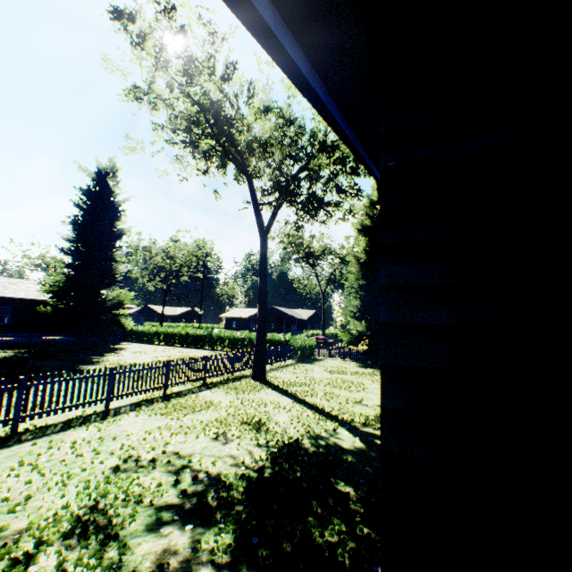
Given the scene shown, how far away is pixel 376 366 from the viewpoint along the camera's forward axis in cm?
2353

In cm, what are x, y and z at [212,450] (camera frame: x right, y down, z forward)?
(-178, 396, 691)

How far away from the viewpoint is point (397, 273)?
5.55ft

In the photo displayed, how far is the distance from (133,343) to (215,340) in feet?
36.0

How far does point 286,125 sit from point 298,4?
16.2 metres

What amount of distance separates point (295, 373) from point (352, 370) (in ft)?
16.3

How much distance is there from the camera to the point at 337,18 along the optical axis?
1499mm

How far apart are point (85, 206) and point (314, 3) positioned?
123ft

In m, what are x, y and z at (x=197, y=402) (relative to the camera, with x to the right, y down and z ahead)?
(-3.37, 4.42, 10.83)

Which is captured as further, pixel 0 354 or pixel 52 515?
pixel 0 354

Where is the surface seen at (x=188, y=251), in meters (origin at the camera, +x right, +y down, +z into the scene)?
(-20.19, -7.10, 59.00)

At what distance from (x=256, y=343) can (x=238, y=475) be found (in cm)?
1023

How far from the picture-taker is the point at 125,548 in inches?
151

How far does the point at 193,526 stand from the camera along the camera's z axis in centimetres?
430

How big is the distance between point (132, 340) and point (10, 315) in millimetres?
12972

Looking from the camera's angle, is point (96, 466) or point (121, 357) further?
point (121, 357)

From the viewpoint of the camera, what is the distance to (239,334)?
30.8 meters

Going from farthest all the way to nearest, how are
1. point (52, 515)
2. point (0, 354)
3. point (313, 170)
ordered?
point (0, 354) > point (313, 170) > point (52, 515)

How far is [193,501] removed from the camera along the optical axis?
4.90 m

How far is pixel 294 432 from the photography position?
26.7 feet

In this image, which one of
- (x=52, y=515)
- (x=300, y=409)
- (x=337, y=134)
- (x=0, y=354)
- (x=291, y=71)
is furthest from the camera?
(x=0, y=354)

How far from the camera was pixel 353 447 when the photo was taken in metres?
7.44

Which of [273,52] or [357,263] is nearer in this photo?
[273,52]
